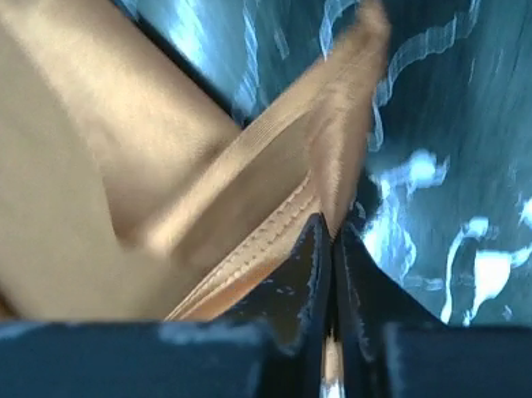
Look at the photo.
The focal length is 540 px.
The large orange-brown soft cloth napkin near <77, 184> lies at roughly 0.191m from the camera.
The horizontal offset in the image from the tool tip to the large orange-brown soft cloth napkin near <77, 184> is 0.092m left.
